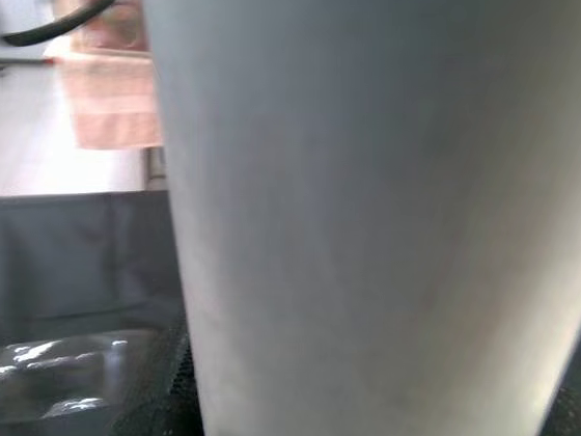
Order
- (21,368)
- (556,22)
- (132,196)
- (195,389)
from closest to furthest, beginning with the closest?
(556,22) < (195,389) < (21,368) < (132,196)

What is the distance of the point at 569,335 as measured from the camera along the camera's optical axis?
0.06 metres

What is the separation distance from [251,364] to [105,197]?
439 mm

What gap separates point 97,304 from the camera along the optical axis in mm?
330

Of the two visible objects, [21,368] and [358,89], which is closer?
[358,89]

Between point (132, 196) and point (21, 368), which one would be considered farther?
point (132, 196)

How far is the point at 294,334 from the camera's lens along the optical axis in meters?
0.06

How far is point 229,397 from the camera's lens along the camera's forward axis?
0.209 feet

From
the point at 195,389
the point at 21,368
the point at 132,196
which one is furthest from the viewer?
the point at 132,196

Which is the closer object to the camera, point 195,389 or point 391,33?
point 391,33

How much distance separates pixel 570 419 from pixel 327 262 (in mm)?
50

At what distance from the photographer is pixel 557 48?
4.2 cm

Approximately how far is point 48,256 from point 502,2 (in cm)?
39.9

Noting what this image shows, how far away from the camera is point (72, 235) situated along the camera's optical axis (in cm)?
39.0

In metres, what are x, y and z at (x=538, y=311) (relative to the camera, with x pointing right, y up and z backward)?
(0.033, -0.012, -0.055)

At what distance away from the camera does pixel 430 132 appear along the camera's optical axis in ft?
0.15

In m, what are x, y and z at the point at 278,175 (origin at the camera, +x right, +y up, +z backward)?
(-0.001, 0.005, -0.049)

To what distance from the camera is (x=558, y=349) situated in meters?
0.06

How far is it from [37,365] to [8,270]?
0.10 meters

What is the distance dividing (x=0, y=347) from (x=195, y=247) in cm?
30.2

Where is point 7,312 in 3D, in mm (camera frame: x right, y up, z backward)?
(-210, -71, -306)

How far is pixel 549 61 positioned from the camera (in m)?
0.04

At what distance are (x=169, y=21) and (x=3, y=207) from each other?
1.427 feet
